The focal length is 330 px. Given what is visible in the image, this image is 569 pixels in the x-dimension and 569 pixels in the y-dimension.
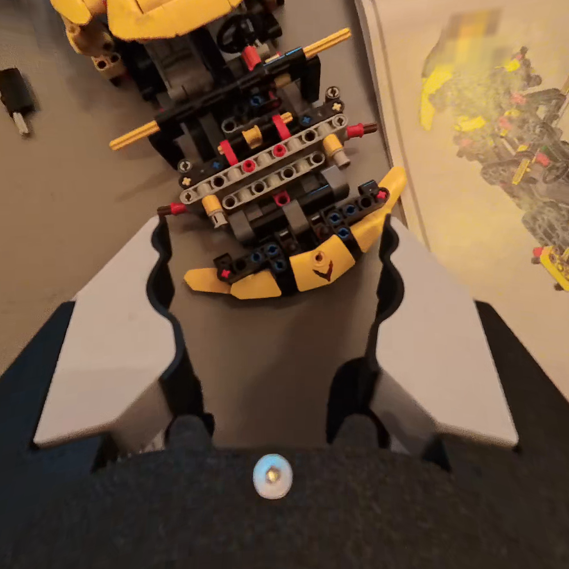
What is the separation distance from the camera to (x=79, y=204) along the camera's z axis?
18.3cm

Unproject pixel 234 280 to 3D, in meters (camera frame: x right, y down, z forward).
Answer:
(-0.024, -0.003, 0.154)

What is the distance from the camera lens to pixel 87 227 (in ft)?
0.595

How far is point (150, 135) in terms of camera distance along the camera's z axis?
0.479 ft

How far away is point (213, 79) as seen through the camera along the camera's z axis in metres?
0.156

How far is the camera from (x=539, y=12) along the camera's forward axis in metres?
0.161

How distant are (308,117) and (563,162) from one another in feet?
0.432

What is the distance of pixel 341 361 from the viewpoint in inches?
6.51

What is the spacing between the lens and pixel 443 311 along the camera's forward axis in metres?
0.086

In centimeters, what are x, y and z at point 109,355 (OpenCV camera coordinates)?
(-3.9, 1.5, 7.4)

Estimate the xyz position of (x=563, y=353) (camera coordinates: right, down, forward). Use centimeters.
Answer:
(12.7, 3.0, 15.7)

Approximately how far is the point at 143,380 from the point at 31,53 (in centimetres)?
25.3

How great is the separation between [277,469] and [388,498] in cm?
1.7

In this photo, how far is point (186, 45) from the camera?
159mm

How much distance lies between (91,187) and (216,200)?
0.289 feet

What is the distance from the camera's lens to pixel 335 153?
148 millimetres

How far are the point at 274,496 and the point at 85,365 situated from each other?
0.047 metres

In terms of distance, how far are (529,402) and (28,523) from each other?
0.284ft
